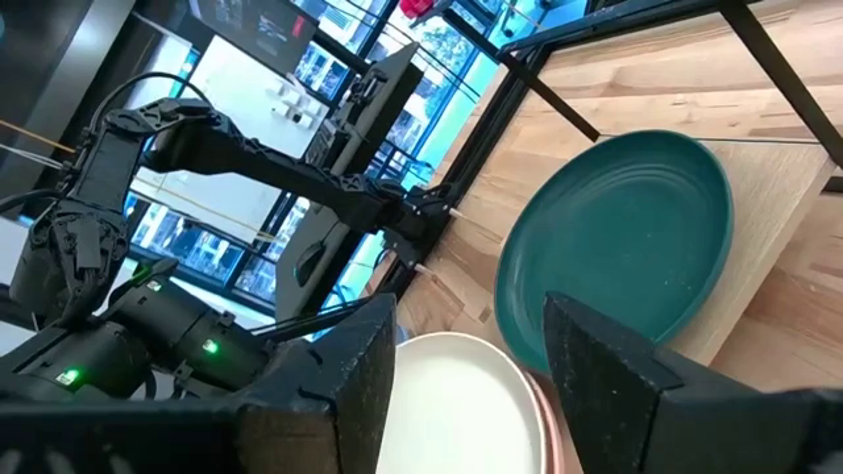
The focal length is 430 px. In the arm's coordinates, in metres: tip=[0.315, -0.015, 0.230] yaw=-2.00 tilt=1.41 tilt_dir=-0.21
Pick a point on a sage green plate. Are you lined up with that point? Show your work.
Sage green plate: pixel (619, 241)
Going straight down, the gripper lands: below the image
Offset right in the image ≈ -0.014 m
Offset up in the image ≈ 0.190 m
Image right, in the arm's axes = (cos(yaw), sin(yaw)) = (cos(-2.00), sin(-2.00)) = (-0.416, -0.909)
Image up, in the arm's axes = (-sin(yaw), cos(yaw)) = (0.909, -0.416)
Move = offset right * image right + offset up * image up = -0.014 * (-0.416, -0.909) + 0.190 * (0.909, -0.416) = (0.179, -0.066) m
New position = tip + move = (0.315, -0.015) + (0.179, -0.066) = (0.494, -0.081) m
Length of the move = sqrt(0.179^2 + (-0.066)^2) = 0.191 m
Lined up (within 0.02 m)? 0.191 >= 0.02, so no
